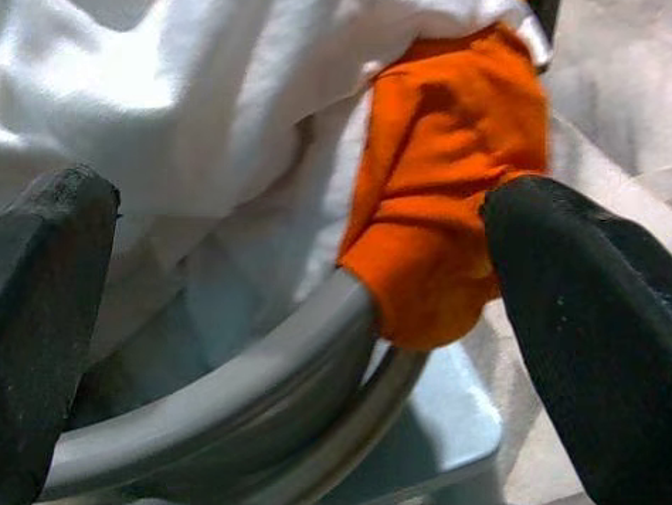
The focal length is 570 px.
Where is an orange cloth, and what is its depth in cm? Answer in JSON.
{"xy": [443, 193], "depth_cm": 16.7}
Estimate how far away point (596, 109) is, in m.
0.911
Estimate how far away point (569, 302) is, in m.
0.076
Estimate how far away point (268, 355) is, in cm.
15.0
